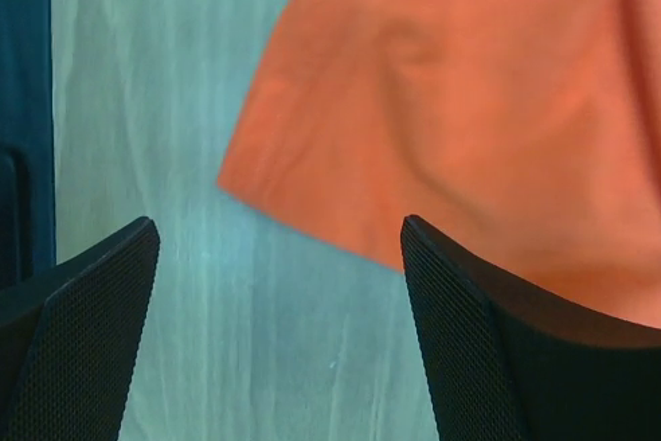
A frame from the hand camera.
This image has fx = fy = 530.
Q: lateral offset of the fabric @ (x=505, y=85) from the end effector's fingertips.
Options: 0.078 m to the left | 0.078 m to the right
0.078 m to the right
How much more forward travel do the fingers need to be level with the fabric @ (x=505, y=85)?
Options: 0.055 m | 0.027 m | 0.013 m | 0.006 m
0.055 m
